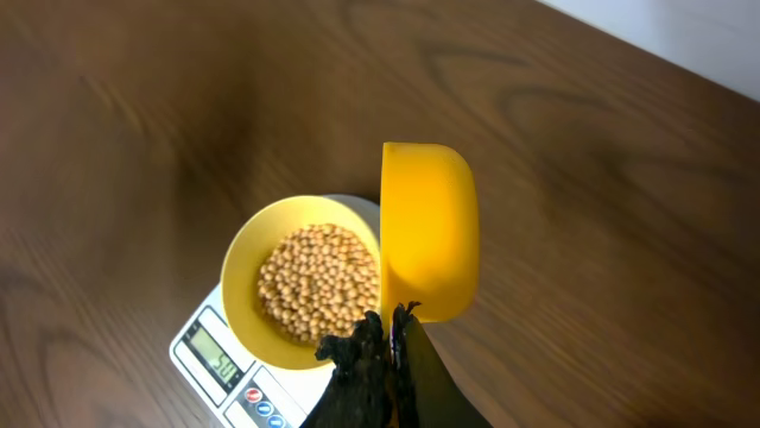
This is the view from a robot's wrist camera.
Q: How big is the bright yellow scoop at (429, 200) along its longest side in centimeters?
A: 5.7 cm
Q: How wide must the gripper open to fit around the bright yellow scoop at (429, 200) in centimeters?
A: 3.0 cm
